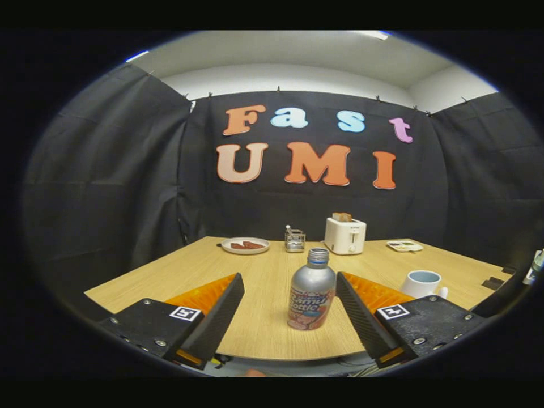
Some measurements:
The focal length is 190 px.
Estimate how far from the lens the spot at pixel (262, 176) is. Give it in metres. 0.883m
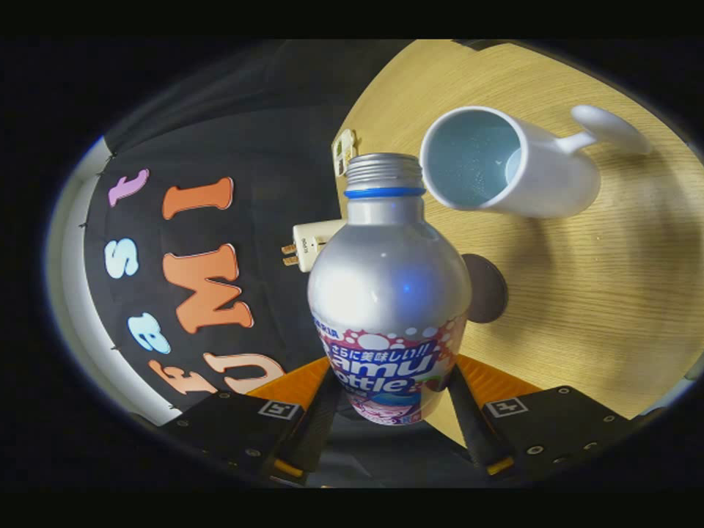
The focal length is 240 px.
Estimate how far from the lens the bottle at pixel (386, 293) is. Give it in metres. 0.080m
